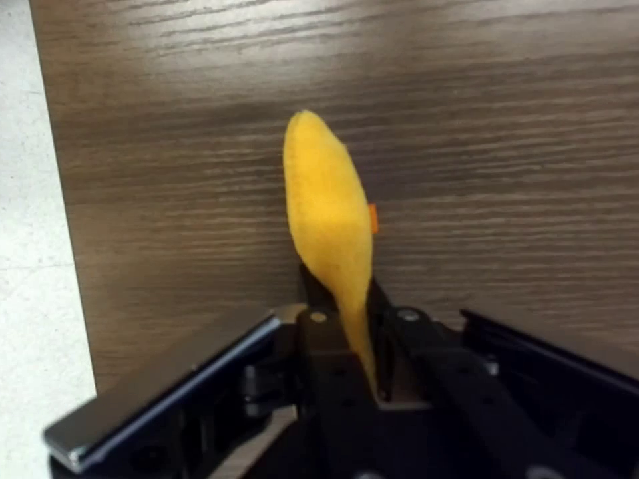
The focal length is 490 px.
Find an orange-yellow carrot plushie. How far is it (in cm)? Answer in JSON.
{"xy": [325, 195], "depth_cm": 15.7}
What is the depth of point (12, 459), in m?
1.088
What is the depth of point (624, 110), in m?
0.165
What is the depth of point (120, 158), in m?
0.190
